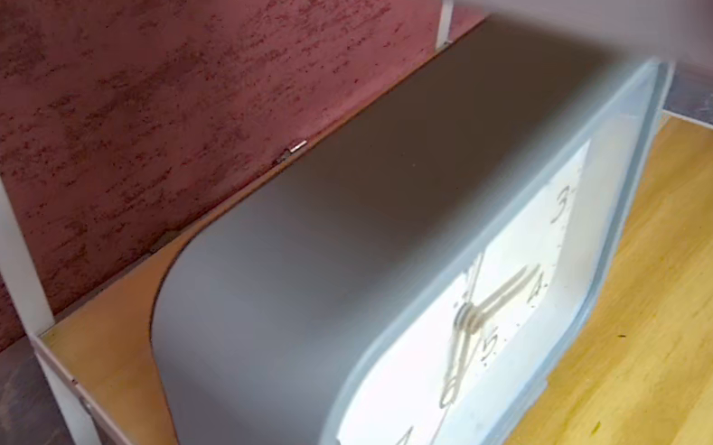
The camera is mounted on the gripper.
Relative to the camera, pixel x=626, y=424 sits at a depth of 22 cm.
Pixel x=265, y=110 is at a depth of 56 cm.
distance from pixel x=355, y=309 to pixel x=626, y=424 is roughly 15 cm
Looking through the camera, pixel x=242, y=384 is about 10 cm away.
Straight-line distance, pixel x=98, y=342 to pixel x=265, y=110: 37 cm.
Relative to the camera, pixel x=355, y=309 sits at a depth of 10 cm.
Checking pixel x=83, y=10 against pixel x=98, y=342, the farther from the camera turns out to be pixel x=83, y=10.
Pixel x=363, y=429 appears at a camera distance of 15 cm.
